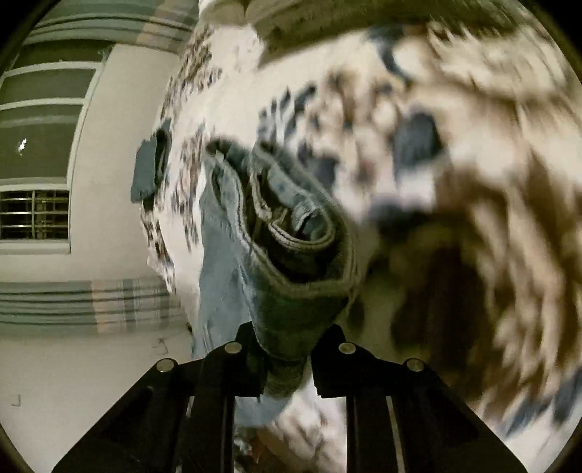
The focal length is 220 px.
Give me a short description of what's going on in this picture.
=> A black gripper is holding a bunched-up piece of dark grey-blue cloth above a bed with patterned bedding. Curtains and a window can be seen on the left, and the room looks tilted because of the camera angle.
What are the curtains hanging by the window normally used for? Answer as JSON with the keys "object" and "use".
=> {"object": "curtains", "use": "covering a window to block light and give privacy"}
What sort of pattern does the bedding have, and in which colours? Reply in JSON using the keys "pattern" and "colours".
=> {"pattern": "large floral or leaf-like print", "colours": ["cream", "brown", "dark grey-blue"]}
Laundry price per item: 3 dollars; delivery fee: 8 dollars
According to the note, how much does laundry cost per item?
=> Laundry costs 3 dollars per item.
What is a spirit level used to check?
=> A spirit level is used to check whether a surface is perfectly horizontal or vertical.
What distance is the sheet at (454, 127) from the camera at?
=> 99 millimeters
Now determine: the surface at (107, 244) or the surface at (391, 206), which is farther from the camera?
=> the surface at (107, 244)
